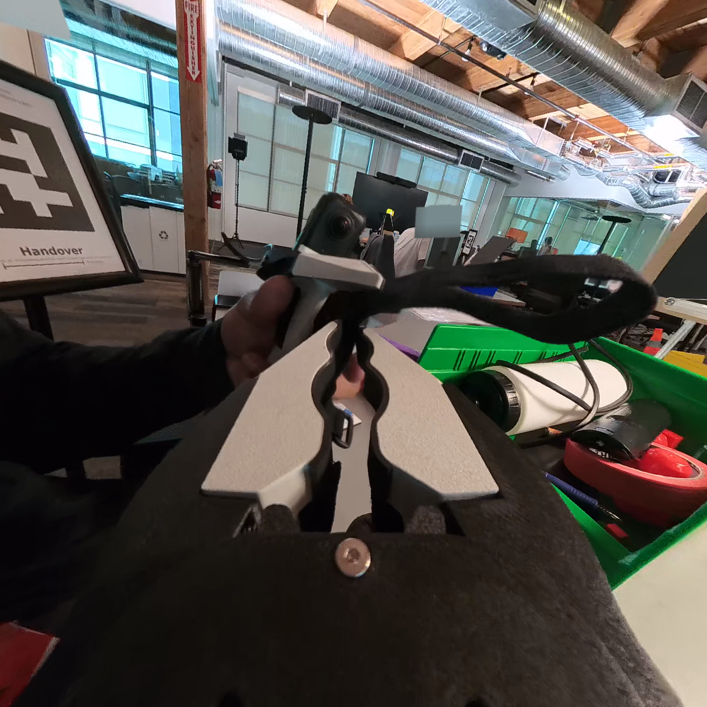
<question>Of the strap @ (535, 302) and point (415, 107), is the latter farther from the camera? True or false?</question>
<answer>true</answer>
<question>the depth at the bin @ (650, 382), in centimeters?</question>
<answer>35.7 centimeters</answer>
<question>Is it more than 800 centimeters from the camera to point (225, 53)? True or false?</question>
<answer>false</answer>
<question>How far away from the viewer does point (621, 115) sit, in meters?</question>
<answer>3.121 meters</answer>
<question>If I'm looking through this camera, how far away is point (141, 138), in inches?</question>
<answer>151.5 inches</answer>
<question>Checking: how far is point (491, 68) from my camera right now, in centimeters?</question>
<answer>367.0 centimeters</answer>
